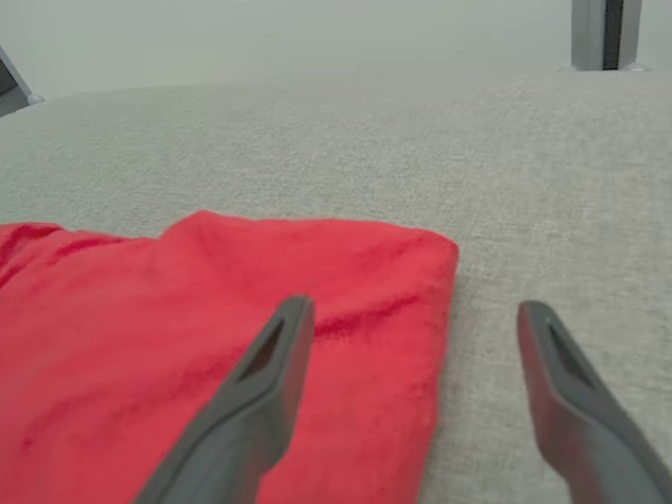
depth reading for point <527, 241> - 20 cm
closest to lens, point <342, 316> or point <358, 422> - point <358, 422>
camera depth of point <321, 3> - 69 cm
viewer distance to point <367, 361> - 16 cm
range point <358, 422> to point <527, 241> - 11 cm
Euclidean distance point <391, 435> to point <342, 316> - 4 cm
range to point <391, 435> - 14 cm
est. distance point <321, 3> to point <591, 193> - 56 cm
